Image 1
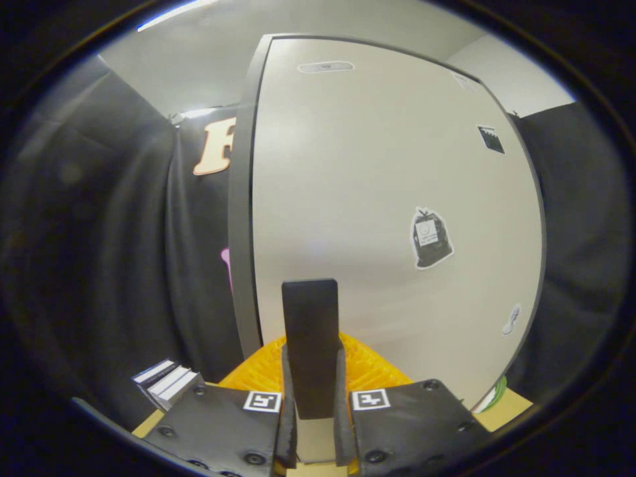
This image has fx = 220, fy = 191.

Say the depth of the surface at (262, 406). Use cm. 5.0
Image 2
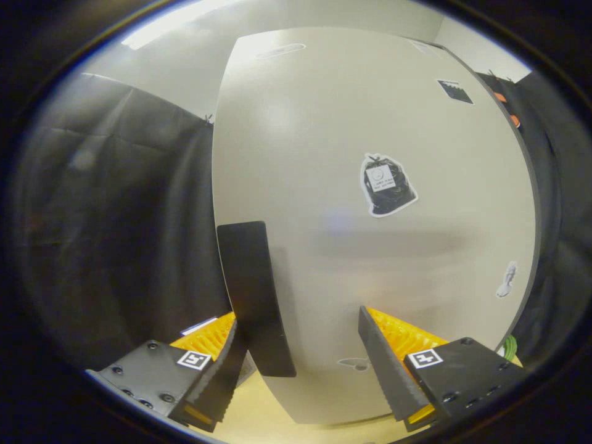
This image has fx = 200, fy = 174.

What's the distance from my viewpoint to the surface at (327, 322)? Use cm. 14.1
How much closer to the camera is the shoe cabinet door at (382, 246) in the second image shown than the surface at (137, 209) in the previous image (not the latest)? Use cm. 38.7
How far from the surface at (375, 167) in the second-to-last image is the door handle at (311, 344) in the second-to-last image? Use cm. 12.8
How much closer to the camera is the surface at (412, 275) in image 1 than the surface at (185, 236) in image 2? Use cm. 57.2
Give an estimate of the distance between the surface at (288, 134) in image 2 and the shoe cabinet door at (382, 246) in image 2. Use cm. 12.0
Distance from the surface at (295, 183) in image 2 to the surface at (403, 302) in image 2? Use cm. 13.7
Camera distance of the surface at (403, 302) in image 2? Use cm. 13.4
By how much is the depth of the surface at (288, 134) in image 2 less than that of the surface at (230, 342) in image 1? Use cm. 45.0
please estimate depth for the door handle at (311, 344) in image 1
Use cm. 9.3
